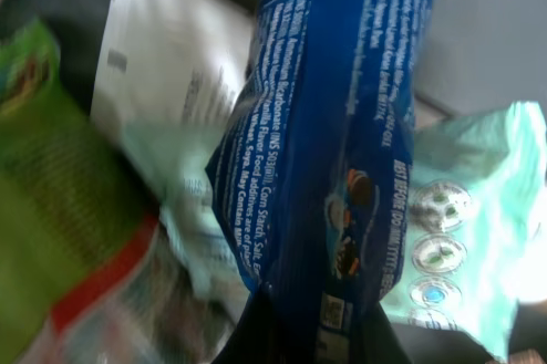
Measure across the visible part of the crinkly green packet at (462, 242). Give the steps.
True size ≈ 7.2 cm
Edge pixels: (445, 328), (489, 112)
Size in the image = √((489 − 445)² + (328 − 112)²) = 220 px
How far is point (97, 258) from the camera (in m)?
0.109
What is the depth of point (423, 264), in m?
0.111
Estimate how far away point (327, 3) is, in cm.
7.7
